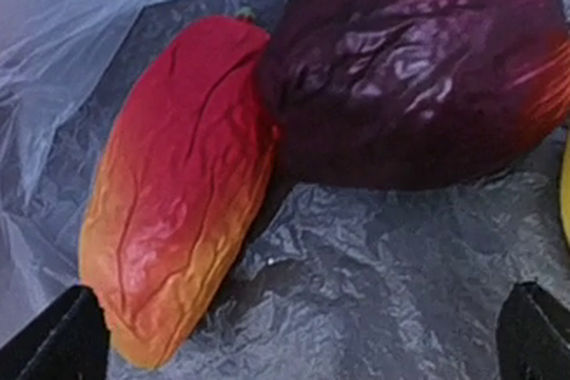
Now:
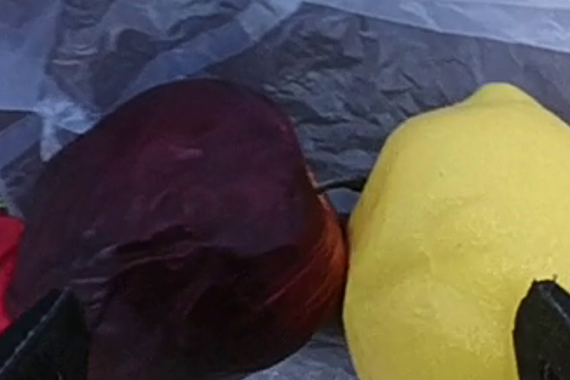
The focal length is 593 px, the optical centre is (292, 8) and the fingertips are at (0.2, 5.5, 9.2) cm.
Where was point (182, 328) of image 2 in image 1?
[434, 93]
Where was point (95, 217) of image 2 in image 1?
out of view
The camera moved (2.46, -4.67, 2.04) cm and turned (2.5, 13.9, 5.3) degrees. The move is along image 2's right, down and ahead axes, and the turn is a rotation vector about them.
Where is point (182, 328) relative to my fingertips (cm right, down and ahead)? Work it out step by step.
Same point in image 1: (434, 93)
Lens distortion: too large to triangulate
Depth ≈ 10.6 cm
Right of the camera ≈ -2.2 cm
Down from the camera ≈ 6.4 cm
Offset = (right, down, depth) - fingertips = (-2.2, 6.4, 10.6) - (0.2, 5.5, 9.2) = (-2.4, 0.9, 1.4) cm
Between the fingers? maybe
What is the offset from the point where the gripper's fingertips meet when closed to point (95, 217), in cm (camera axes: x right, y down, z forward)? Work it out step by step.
Same point in image 1: out of view, so can't triangulate
Depth ≈ 11.4 cm
Right of the camera ≈ -4.1 cm
Down from the camera ≈ 4.4 cm
Offset = (right, down, depth) - fingertips = (-4.1, 4.4, 11.4) - (0.2, 5.5, 9.2) = (-4.3, -1.1, 2.2) cm
Between the fingers? no
